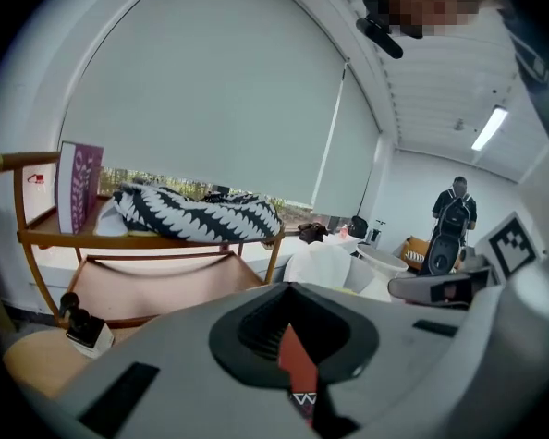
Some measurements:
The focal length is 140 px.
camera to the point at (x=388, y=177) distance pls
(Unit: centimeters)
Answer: 261.0 centimeters.
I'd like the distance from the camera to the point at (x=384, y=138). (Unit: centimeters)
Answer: 204.7 centimeters.
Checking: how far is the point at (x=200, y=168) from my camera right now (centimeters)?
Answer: 63.4 centimeters.
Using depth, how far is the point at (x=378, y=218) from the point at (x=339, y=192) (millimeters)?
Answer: 2193 millimeters.
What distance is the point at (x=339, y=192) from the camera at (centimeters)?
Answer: 160.8 centimeters.
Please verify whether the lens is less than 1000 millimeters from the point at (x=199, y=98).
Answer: Yes.
